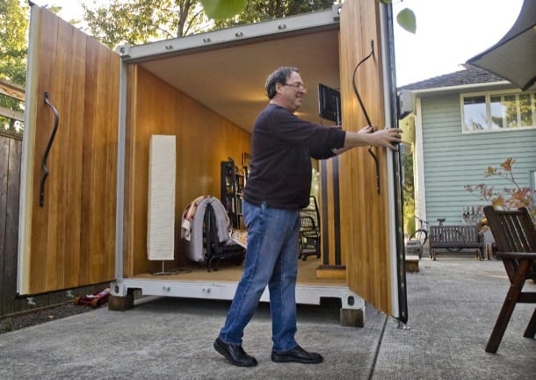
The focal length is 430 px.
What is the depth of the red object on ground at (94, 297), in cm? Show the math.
Endpoints: (74, 303), (110, 292)
Actual span ≈ 36.6 cm
Span in the image = √((110 − 74)² + (303 − 292)²) = 38 px
Depth = focal length × actual span ÷ span in the image = 430 × 36.6 ÷ 38 = 414.2 cm
